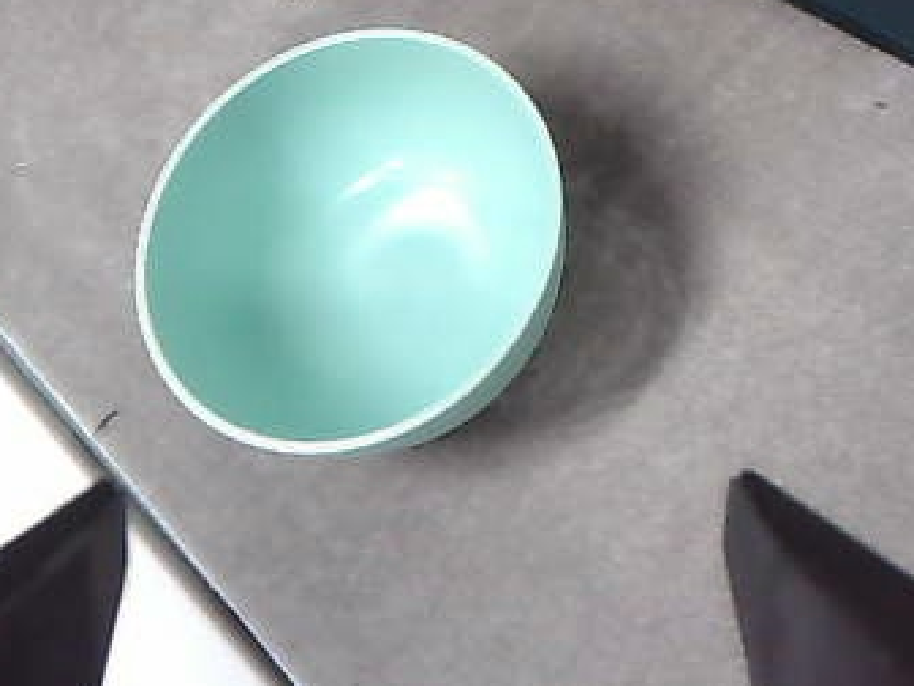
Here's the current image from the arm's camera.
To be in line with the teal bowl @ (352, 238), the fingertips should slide 0.9 in to the left.
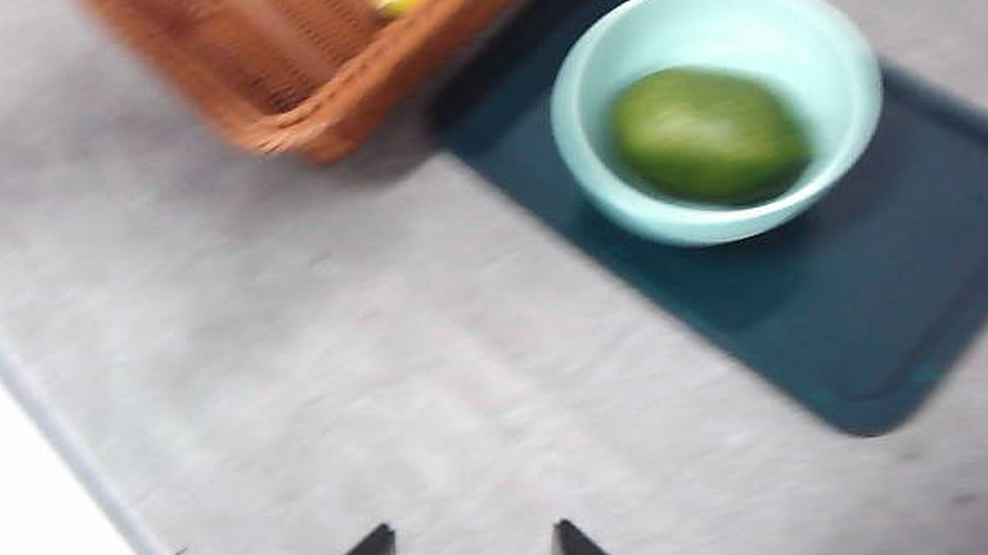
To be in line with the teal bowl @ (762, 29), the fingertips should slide 5.0 in to the right.
